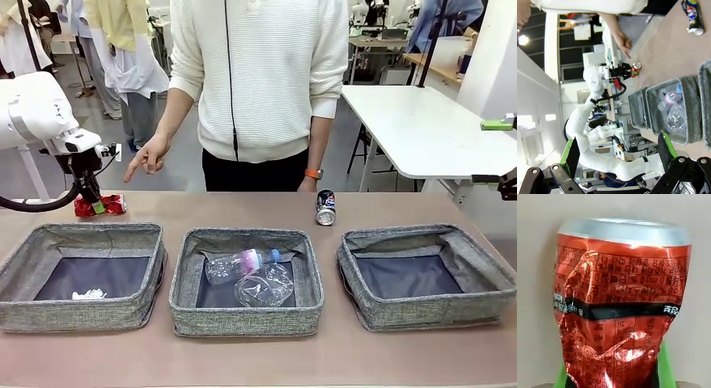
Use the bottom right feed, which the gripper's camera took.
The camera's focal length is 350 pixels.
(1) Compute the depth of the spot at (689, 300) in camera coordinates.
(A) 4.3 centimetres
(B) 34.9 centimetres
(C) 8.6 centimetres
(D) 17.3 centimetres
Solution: (D)
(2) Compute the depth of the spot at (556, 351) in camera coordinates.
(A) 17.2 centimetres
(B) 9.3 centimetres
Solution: (A)
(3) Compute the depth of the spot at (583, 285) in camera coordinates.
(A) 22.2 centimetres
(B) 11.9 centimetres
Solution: (B)
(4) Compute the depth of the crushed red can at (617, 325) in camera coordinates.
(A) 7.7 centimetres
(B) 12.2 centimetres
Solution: (B)
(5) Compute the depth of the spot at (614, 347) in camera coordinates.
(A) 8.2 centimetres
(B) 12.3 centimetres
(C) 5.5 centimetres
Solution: (B)
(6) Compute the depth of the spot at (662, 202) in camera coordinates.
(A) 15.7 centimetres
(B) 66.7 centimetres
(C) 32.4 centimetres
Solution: (A)
